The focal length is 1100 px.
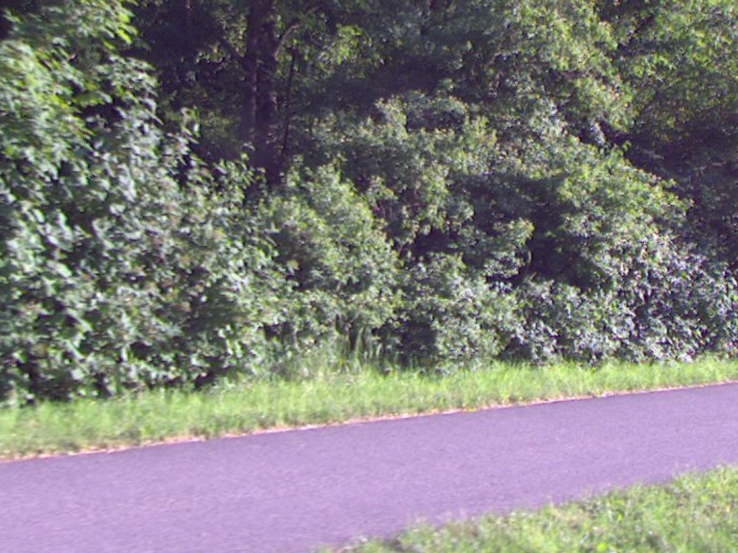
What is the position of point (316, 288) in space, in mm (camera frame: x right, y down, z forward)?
(-575, 132, 11985)

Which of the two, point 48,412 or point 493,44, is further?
point 493,44

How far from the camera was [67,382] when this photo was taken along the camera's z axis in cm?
888

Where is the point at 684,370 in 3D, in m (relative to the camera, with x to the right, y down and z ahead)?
(3.73, 1.07, 13.11)

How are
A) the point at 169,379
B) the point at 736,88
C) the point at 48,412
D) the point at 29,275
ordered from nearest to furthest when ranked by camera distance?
the point at 48,412 < the point at 29,275 < the point at 169,379 < the point at 736,88

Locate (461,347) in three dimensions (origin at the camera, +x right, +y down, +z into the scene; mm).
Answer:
(1015, 757, 12230)

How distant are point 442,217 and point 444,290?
2.93 feet

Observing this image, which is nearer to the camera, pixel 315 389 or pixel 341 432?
pixel 341 432

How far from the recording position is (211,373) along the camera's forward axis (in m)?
10.1

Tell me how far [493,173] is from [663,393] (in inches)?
130

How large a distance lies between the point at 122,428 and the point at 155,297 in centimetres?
159

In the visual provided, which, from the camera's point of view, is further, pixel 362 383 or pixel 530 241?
pixel 530 241

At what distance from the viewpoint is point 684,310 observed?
1476cm

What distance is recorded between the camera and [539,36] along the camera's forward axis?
13577mm

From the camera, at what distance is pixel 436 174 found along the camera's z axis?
1232cm

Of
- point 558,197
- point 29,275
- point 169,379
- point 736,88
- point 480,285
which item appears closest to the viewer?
point 29,275

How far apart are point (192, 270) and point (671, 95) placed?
32.8 feet

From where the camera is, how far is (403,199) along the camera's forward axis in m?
13.4

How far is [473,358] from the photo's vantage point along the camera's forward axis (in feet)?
40.0

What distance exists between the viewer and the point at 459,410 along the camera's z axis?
10073mm

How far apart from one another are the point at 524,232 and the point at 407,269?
1.54m

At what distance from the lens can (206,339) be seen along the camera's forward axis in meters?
10.2

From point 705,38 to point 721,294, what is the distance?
17.9ft
